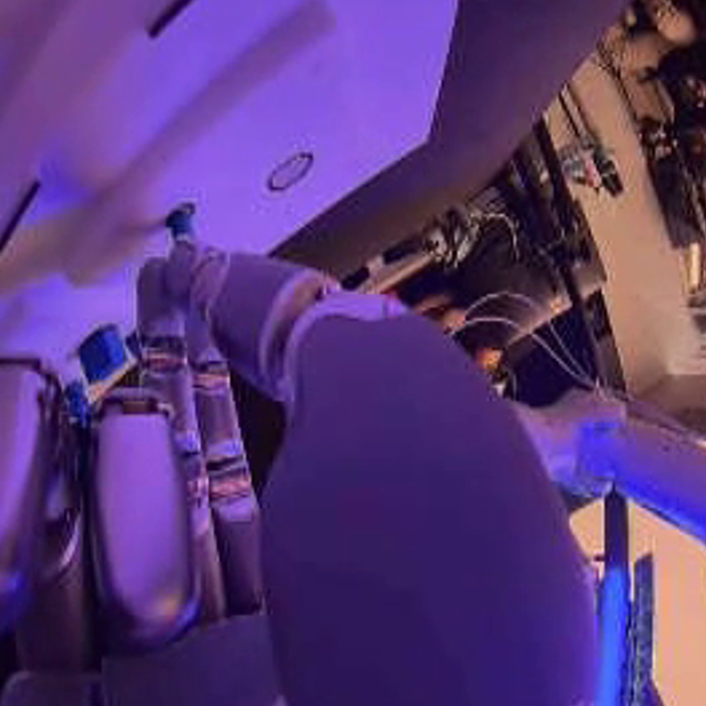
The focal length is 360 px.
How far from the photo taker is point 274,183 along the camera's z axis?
153 millimetres

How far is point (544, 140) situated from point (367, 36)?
61.7 centimetres

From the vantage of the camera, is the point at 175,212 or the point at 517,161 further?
the point at 517,161

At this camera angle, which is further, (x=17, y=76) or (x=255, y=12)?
(x=255, y=12)

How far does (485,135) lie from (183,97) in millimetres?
313

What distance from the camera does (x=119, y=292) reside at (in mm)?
139

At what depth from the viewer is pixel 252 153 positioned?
0.123 metres

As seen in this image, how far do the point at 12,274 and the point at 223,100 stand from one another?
7.9 centimetres

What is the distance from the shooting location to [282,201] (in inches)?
7.04

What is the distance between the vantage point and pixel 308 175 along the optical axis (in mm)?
172

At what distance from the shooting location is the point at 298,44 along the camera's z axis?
9.1cm

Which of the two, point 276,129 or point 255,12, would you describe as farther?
point 276,129

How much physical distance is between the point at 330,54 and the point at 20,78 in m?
0.094

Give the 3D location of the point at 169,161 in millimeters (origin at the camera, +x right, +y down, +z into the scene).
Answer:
(-53, -48, 94)

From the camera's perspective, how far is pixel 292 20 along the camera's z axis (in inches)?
3.20

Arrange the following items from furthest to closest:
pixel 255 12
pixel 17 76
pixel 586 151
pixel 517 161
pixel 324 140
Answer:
1. pixel 586 151
2. pixel 517 161
3. pixel 324 140
4. pixel 255 12
5. pixel 17 76

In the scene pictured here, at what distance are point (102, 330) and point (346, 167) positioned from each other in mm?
151

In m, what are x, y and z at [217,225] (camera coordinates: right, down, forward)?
(-0.060, -0.047, 0.152)

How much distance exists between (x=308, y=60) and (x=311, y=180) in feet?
0.274

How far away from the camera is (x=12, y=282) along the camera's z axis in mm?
80

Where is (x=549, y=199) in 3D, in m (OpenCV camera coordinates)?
(0.346, -0.216, 0.572)

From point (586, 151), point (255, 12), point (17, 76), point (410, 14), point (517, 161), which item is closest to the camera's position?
point (17, 76)

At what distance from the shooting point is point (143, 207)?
4.04 inches
